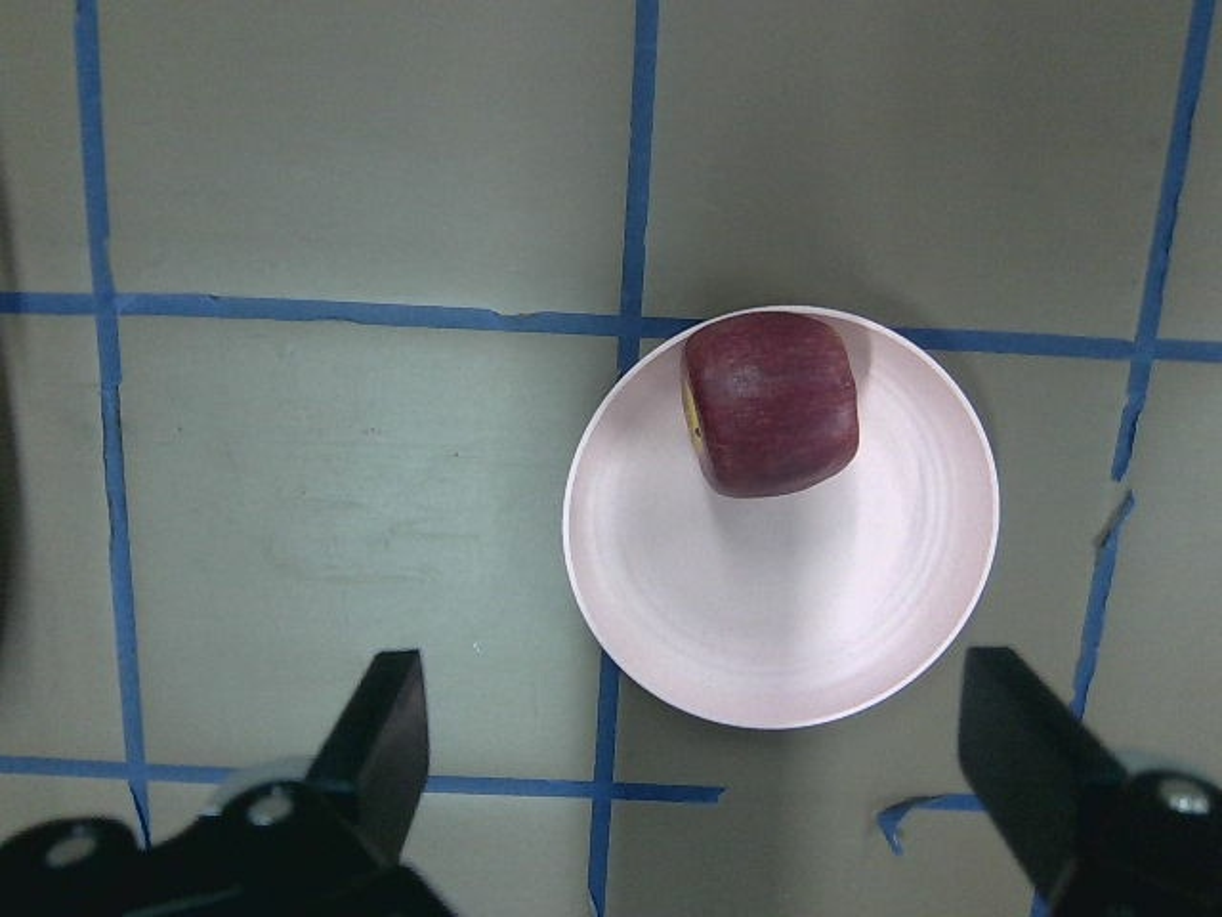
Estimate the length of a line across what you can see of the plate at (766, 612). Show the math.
Actual size: about 19.8 cm
Edges: (564, 517), (997, 517)
Size in the image = 997 - 564 = 433 px
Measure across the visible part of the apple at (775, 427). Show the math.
Actual size: about 7.3 cm
Edges: (753, 313), (788, 491)
Size in the image = sqrt((788 - 753)^2 + (491 - 313)^2) = 181 px
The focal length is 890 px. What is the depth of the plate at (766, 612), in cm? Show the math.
Distance = focal length * actual size / size in the image = 890 * 19.8 / 433 = 40.7 cm
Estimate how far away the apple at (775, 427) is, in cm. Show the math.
Distance = focal length * actual size / size in the image = 890 * 7.3 / 181 = 35.9 cm
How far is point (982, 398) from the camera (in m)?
0.421
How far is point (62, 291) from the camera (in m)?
0.405
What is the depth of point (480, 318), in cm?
41.0
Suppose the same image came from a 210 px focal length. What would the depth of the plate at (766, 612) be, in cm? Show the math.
Distance = focal length * actual size / size in the image = 210 * 19.8 / 433 = 9.6 cm
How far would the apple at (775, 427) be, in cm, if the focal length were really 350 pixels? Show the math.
Distance = focal length * actual size / size in the image = 350 * 7.3 / 181 = 14.1 cm
